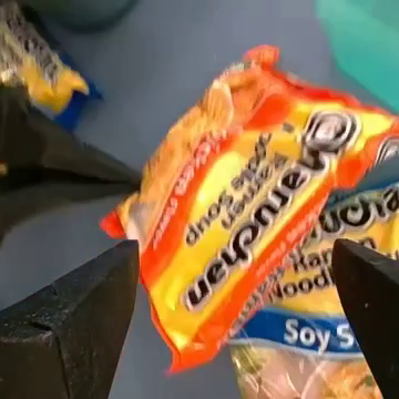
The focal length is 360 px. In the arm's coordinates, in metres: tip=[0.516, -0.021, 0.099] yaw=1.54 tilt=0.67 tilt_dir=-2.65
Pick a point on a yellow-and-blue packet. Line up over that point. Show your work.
Yellow-and-blue packet: pixel (311, 291)
Spot straight below the gripper: (267, 262)
Offset right in the picture ≈ 0.011 m
Offset up in the picture ≈ -0.011 m
Picture right, in the arm's axes = (cos(yaw), sin(yaw)) = (cos(1.54), sin(1.54)) = (0.031, 1.000)
Picture up, in the arm's axes = (-sin(yaw), cos(yaw)) = (-1.000, 0.031)
Move = offset right · picture right + offset up · picture up = 0.011 · (0.031, 1.000) + (-0.011) · (-1.000, 0.031) = (0.011, 0.011) m
Target = tip + move = (0.516, -0.021) + (0.011, 0.011) = (0.527, -0.010) m
Distance to move = √(0.011² + 0.011²) = 0.016 m
Lined up to begin with (within 0.02 m)? 0.016 < 0.02, so yes
